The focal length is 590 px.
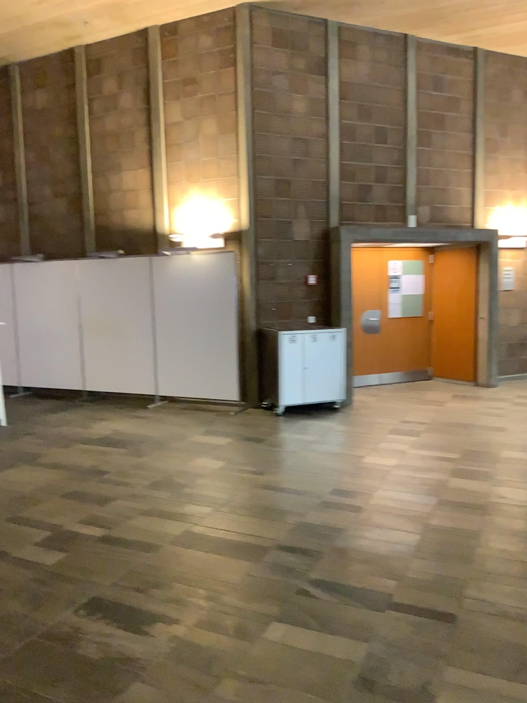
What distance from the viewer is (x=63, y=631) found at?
2604 mm

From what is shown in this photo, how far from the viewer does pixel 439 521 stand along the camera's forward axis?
3.68 m

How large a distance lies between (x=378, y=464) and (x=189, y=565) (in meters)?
2.19

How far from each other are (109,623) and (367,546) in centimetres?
148

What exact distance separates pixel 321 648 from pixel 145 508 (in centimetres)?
191

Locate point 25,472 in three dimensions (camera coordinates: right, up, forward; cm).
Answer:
(-200, -102, 490)

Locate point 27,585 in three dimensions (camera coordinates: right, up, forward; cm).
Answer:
(-122, -121, 302)

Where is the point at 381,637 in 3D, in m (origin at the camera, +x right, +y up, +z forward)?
(0.50, -1.23, 2.50)

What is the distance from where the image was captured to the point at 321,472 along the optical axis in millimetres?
4719

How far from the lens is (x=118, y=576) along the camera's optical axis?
10.1 feet

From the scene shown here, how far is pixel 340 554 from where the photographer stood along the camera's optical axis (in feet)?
10.7

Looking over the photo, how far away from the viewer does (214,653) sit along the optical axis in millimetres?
2414

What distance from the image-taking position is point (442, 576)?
3000 millimetres

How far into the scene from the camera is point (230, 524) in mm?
3721

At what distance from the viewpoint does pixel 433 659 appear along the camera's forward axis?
235cm
